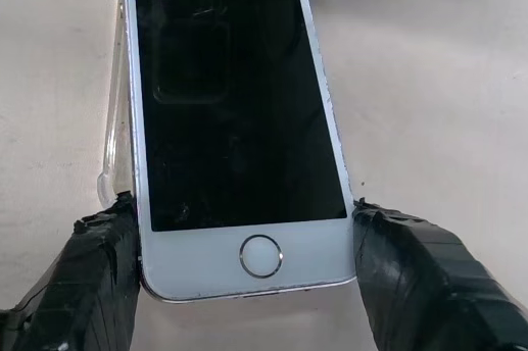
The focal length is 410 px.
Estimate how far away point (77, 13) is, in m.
0.123
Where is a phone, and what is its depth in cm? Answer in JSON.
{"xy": [244, 196], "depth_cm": 9.8}
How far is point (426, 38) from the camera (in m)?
0.151
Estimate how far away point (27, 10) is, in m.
0.121
